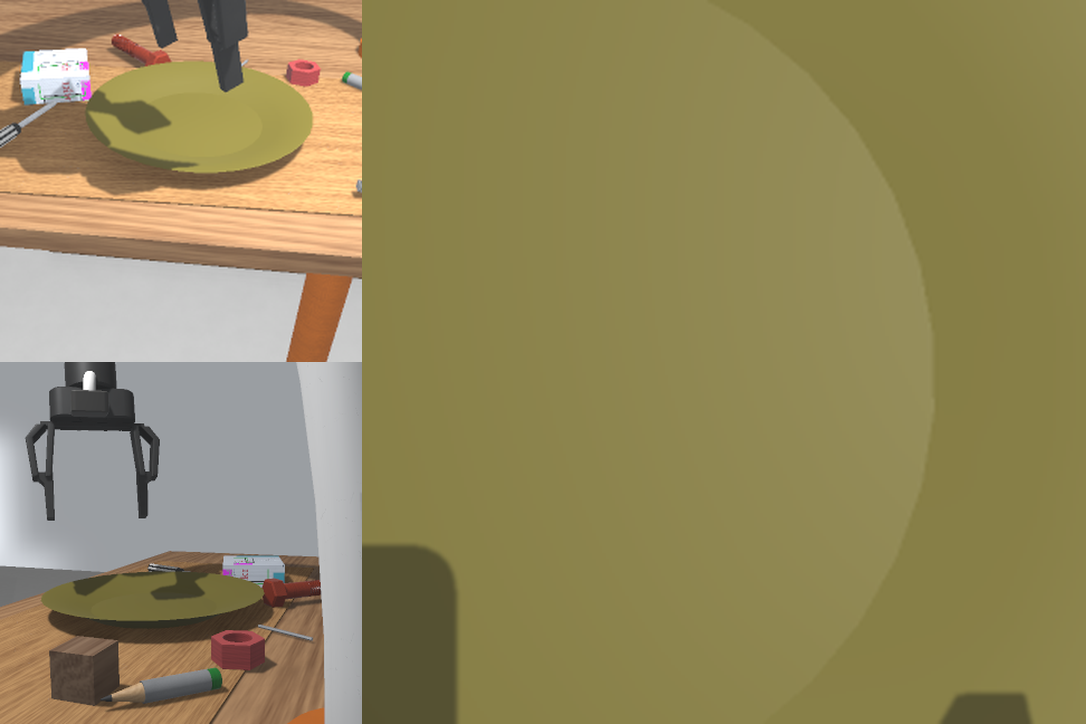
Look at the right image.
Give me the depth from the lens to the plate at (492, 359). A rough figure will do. 23 centimeters
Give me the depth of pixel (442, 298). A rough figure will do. 23 centimeters
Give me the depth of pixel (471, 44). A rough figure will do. 23 centimeters
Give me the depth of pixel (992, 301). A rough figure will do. 21 centimeters
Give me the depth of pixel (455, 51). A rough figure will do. 23 centimeters
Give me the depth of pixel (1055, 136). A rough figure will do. 21 centimeters
